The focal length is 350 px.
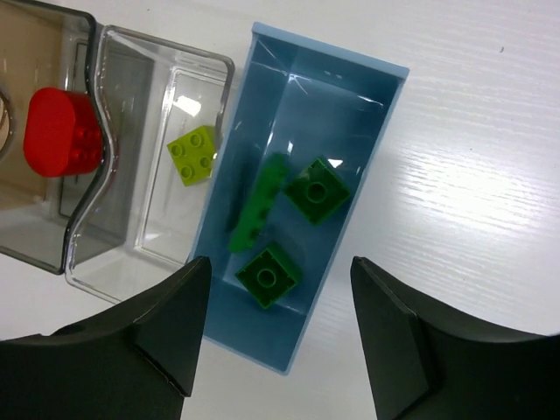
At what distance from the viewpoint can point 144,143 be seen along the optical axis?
262 millimetres

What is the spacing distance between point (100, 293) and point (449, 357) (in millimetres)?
220

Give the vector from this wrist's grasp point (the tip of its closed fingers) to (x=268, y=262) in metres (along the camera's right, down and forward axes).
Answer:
(-0.010, 0.011, 0.085)

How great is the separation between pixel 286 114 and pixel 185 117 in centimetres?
7.6

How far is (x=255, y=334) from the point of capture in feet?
0.695

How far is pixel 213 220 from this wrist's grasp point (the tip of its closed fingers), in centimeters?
6.5

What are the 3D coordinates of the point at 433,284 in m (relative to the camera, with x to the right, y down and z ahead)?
(0.100, 0.048, 0.233)

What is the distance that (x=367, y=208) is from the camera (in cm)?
23.4

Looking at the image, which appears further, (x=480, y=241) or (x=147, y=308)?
(x=480, y=241)

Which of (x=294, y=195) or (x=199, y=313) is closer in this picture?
(x=199, y=313)

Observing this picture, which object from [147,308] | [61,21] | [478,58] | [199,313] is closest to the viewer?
[147,308]

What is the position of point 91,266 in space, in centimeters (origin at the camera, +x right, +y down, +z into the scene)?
(-13.6, 3.6, 23.7)

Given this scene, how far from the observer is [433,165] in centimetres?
22.1

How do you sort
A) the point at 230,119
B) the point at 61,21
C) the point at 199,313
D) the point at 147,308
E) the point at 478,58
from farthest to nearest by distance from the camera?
1. the point at 61,21
2. the point at 478,58
3. the point at 230,119
4. the point at 199,313
5. the point at 147,308

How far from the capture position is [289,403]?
0.899 ft

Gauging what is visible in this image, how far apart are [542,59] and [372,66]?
124 mm

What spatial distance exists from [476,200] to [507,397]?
192 mm

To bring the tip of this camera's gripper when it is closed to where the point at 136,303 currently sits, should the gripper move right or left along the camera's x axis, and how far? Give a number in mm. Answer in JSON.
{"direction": "left", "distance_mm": 38}

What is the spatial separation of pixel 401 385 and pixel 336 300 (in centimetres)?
16.4

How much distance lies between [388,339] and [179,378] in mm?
63

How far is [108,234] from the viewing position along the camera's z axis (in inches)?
10.24

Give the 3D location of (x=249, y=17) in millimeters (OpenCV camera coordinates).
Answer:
(-25, -132, 229)

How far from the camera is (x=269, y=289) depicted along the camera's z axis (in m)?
0.239

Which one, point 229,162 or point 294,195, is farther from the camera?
point 294,195

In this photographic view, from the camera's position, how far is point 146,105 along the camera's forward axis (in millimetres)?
256

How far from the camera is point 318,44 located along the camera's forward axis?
6.05 inches

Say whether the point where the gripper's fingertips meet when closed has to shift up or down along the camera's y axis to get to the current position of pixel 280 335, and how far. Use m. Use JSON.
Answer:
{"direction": "down", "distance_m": 0.055}
